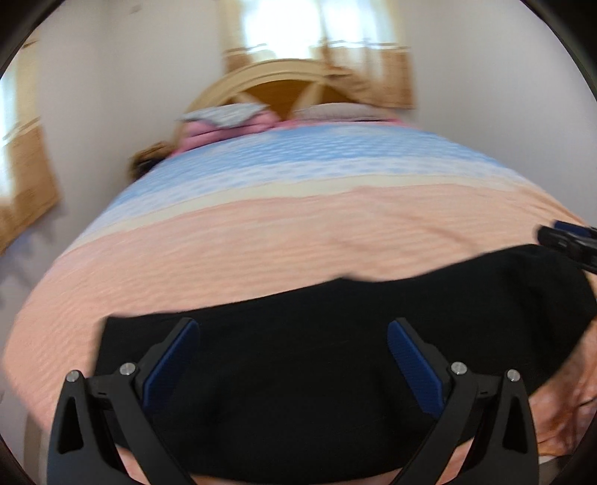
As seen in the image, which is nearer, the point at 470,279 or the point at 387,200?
the point at 470,279

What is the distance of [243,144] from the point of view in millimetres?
927

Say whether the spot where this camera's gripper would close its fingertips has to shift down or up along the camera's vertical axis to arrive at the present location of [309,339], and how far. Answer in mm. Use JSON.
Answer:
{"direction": "down", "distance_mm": 26}

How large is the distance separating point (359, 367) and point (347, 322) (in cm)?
3.7

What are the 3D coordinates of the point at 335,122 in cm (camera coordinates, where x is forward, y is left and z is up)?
(128.0, -28.4, 84.2)

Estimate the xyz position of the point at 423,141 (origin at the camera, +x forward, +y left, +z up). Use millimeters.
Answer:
(754, -549, 464)

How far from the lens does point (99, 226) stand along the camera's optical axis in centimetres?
48.3

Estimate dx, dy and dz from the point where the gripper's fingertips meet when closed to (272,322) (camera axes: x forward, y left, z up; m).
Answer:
(0.039, 0.015, -0.018)

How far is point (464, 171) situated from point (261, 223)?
56.3 cm

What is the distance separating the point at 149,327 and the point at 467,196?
1.750 ft

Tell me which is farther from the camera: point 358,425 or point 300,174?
point 300,174

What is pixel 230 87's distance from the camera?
1.379 metres

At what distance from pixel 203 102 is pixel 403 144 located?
60.83 inches

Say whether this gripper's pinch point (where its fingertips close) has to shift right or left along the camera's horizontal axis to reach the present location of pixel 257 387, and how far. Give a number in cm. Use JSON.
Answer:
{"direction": "left", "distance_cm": 2.2}

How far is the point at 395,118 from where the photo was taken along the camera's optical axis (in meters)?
1.499

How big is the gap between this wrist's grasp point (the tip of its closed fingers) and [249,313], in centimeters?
6.3

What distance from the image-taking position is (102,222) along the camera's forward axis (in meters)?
0.506

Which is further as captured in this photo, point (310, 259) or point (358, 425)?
point (310, 259)

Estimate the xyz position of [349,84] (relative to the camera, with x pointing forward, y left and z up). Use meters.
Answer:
(1.373, -0.446, 1.306)

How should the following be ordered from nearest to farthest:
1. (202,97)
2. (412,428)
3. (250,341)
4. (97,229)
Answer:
(412,428) < (250,341) < (97,229) < (202,97)

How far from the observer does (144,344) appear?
15.8cm

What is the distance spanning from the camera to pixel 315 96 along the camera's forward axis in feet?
4.768

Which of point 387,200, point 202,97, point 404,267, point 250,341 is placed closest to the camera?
point 250,341

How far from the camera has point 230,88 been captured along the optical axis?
138.2 centimetres

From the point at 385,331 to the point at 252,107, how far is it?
1.439 meters

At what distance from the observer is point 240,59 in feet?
4.110

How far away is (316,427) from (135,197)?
777 millimetres
